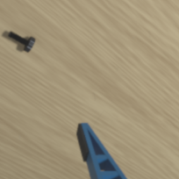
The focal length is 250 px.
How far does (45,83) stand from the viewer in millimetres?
252

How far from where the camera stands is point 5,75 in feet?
0.772

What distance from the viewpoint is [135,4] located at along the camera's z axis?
0.242 metres

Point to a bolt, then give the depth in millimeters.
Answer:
(23,40), 216 millimeters

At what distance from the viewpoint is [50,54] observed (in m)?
0.239
